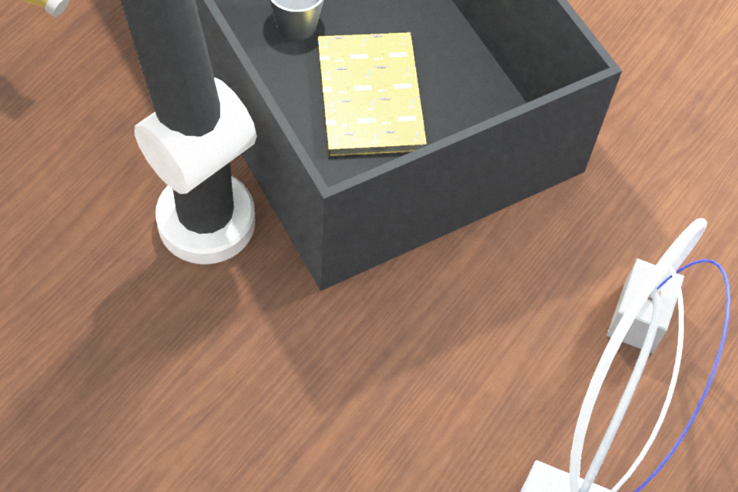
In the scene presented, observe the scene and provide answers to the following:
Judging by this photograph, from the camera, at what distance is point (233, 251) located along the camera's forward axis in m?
1.54

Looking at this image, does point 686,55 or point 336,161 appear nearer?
point 336,161

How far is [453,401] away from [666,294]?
28.9 cm

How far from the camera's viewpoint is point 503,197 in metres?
1.58

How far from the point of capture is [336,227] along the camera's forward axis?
1413 millimetres

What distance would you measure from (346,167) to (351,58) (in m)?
0.17

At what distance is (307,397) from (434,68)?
52.6cm

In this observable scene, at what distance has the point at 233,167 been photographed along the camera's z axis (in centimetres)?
161.9

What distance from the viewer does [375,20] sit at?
175.2cm

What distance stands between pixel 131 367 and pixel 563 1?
0.69 m

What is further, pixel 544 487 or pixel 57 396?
pixel 57 396

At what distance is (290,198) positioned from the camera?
148.3 centimetres

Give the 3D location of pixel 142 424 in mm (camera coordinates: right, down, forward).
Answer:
(-266, 210, 1434)

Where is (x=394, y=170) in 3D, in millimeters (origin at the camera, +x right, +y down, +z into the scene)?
(29, -85, 1371)

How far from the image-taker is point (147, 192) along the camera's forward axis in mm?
1593

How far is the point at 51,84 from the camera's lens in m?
1.67

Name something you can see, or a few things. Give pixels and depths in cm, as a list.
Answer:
- book [370, 94]: 166.5 cm

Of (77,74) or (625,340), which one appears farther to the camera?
(77,74)
